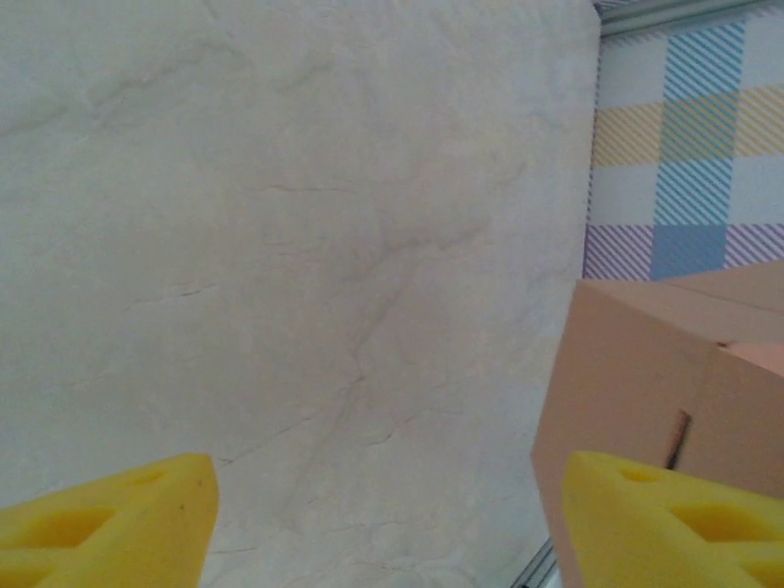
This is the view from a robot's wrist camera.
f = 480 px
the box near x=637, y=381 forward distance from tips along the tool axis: 0.05 metres
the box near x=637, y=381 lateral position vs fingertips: Right: 0.08 metres
